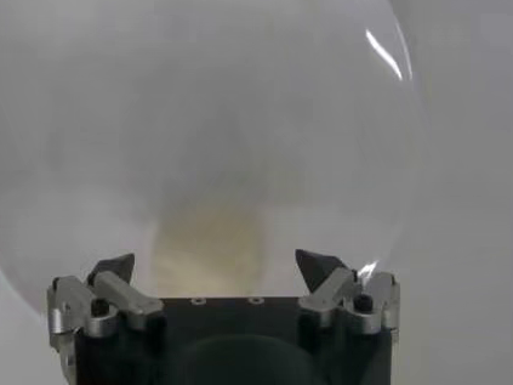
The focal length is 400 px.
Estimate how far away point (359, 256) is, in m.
0.316
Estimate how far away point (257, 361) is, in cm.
12.8
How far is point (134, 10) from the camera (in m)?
0.262
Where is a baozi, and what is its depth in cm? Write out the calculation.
Position in the image: (209, 245)
Opposite edges: (154, 245), (263, 245)
Apparent size = 263 - 154 = 109 px
Physical size: about 8.1 cm
Distance from the camera = focal length * physical size / apparent size = 400 * 8.1 / 109 = 29.7 cm
